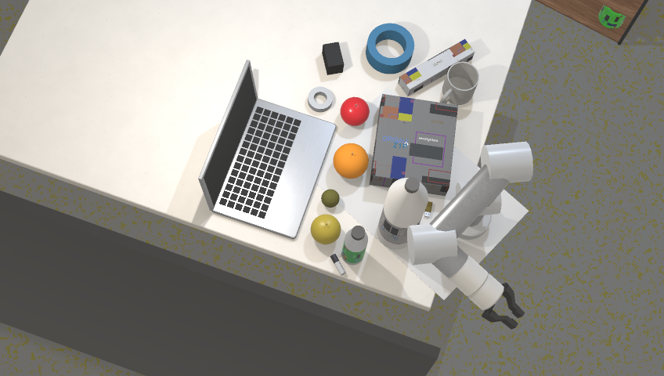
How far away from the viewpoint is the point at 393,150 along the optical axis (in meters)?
2.66

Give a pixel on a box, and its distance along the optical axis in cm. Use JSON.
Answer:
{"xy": [414, 142], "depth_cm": 266.8}

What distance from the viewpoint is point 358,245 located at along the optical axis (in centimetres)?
250.2

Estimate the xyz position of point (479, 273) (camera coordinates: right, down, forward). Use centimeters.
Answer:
(29.1, 16.9, 225.0)

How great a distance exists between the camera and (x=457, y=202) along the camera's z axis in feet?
7.36

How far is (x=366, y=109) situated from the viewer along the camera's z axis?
2.70 metres

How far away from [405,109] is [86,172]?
760 mm

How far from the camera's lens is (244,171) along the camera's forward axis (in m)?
2.67

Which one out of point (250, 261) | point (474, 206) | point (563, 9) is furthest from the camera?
point (563, 9)

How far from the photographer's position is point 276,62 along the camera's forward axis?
278.9 cm

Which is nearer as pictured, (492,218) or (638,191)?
(492,218)

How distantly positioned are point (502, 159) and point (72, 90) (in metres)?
1.09

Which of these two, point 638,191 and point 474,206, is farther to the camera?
point 638,191

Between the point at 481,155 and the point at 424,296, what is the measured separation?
0.45m

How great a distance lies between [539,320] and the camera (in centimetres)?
339.7

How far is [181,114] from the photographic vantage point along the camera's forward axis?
2.73 meters

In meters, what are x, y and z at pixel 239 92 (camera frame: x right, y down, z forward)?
(-0.208, -0.213, 2.557)

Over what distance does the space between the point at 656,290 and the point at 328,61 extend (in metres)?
1.36
